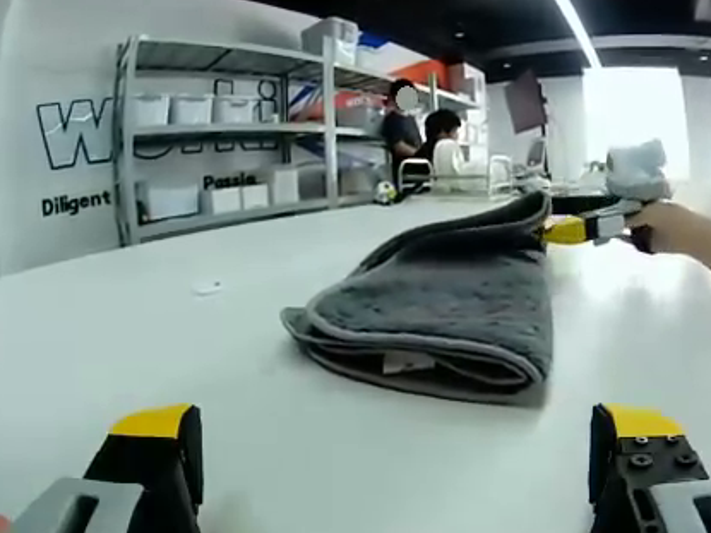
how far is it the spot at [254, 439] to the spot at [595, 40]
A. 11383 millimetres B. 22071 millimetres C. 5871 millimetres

C.

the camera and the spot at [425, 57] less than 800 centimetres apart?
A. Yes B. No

A.

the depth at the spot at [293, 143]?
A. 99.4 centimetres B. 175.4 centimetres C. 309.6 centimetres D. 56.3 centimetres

C.

